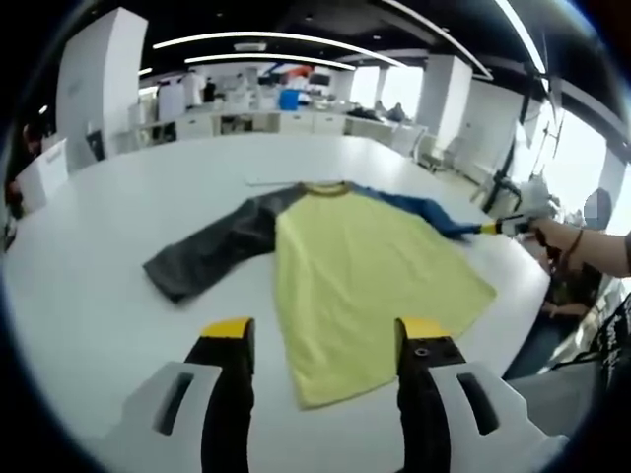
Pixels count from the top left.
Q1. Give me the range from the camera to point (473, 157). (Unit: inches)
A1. Roughly 135.5 inches.

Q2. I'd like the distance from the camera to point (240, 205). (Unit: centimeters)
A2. Roughly 39.6 centimeters.

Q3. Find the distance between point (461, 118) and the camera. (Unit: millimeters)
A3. Roughly 3215 millimeters.

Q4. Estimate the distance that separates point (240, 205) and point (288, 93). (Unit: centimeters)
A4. Roughly 221.7 centimeters.

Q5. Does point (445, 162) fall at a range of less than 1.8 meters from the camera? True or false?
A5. False.

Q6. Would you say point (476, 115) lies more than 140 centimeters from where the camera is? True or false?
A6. True.

